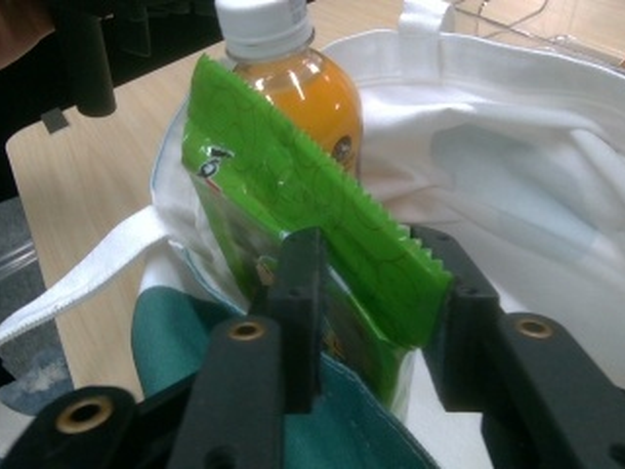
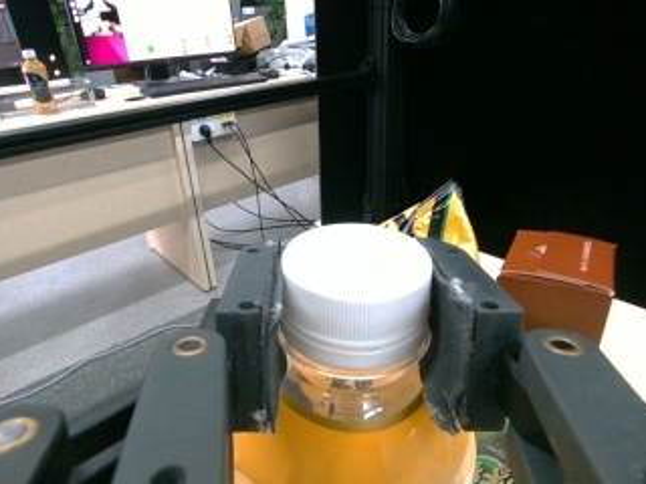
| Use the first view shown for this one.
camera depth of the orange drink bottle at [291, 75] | 14.8 centimeters |
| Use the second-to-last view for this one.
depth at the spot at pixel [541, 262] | 23.7 centimeters |
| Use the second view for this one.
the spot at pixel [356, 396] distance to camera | 7.4 centimeters |
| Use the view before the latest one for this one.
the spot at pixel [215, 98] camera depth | 12.6 centimeters |
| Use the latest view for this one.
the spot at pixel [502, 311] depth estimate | 7.2 centimeters |
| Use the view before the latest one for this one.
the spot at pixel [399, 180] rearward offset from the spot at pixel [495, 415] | 18.4 centimeters |
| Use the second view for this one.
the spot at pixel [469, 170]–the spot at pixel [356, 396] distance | 126.6 centimeters |
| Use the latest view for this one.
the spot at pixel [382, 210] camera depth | 144.3 centimeters |
